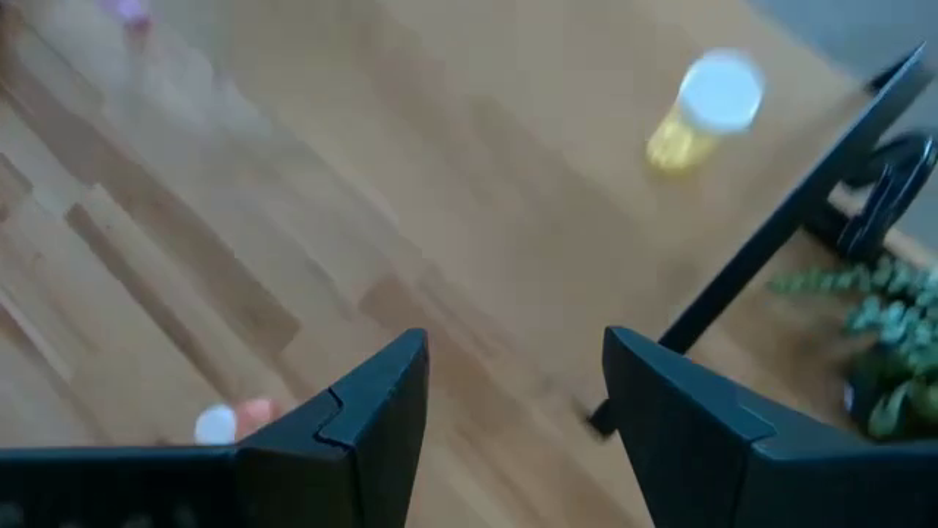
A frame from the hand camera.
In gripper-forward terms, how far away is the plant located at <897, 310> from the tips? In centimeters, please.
17 cm
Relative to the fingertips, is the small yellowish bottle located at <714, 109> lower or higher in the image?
Higher
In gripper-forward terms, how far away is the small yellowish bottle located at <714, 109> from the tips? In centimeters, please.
7 cm
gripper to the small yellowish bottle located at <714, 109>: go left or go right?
Right
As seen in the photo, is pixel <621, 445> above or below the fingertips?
Below
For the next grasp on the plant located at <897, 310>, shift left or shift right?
Right
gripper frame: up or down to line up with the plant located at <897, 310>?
Down
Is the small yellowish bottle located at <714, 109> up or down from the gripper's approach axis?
Up
